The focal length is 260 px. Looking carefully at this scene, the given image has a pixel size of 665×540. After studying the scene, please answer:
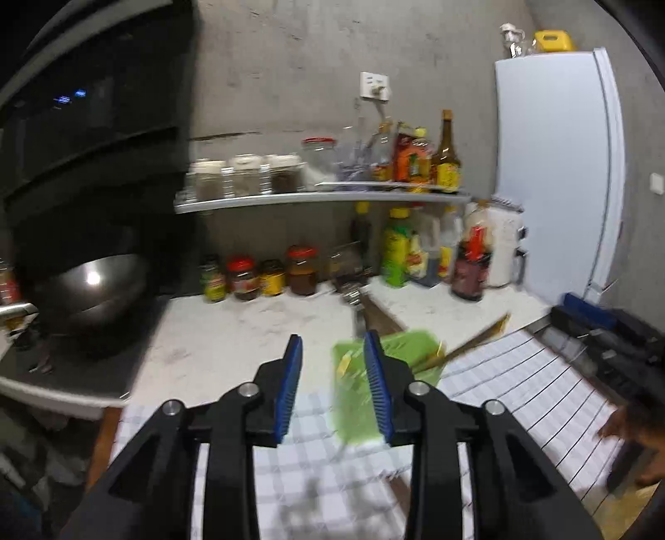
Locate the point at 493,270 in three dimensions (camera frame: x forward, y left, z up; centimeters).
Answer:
(73.8, -54.4, 3.2)

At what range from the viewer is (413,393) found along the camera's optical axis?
0.232 feet

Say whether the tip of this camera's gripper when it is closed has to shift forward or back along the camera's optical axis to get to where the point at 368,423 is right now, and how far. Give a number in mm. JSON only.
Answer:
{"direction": "forward", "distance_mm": 168}

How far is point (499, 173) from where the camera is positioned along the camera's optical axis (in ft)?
2.637

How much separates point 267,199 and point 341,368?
1.358 ft

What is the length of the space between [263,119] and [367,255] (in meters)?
0.502

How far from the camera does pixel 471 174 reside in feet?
2.652

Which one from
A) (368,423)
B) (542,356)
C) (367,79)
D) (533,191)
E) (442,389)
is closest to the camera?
(368,423)

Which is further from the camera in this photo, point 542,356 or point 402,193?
point 402,193

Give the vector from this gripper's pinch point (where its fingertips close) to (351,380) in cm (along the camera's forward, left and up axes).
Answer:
(13.6, -2.2, -7.5)

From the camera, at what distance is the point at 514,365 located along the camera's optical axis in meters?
0.429

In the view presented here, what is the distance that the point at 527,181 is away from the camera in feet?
2.238

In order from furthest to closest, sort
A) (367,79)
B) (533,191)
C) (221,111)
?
(533,191) > (367,79) > (221,111)

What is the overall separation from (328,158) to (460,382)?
58.2 cm

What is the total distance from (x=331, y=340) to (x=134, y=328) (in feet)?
1.658

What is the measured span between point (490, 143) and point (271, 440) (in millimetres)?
1128

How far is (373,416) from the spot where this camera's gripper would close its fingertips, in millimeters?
219

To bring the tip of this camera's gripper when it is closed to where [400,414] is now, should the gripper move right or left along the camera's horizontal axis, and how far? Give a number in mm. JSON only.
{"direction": "right", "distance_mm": 20}

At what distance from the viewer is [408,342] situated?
0.351 m

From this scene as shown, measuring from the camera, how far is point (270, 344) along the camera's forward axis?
524 millimetres

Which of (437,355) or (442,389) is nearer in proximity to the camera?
(437,355)

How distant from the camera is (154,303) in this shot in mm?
628

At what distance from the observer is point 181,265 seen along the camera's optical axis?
0.658m

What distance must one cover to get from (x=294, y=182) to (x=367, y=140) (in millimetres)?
219

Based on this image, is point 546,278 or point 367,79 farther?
point 546,278

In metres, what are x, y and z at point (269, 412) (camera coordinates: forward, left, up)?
(0.068, 0.019, -0.040)

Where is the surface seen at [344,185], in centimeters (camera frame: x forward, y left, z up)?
(59.5, -3.1, 23.1)
